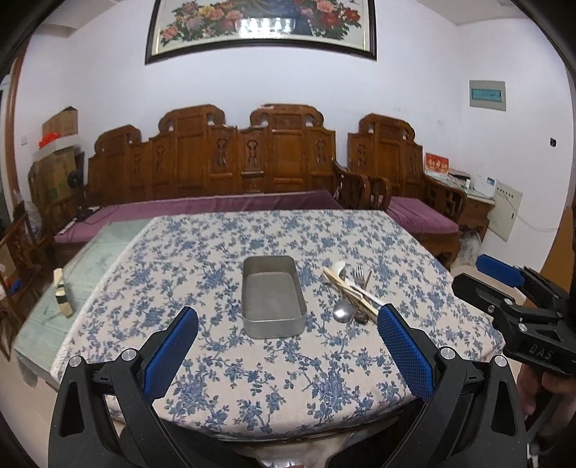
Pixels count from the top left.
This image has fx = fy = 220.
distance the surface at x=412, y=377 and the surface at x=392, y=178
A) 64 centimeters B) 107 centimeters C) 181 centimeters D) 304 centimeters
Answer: C
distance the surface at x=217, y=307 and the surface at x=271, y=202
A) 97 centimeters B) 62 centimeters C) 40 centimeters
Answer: A
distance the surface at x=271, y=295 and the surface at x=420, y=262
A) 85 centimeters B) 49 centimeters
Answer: B
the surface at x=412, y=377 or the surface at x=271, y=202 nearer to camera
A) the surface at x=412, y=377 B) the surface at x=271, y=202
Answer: A
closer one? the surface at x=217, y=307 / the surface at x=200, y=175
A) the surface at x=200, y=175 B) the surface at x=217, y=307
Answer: B
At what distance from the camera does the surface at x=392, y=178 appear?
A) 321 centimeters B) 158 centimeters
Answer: B
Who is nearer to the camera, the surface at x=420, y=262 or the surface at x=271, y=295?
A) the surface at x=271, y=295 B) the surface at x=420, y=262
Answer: A
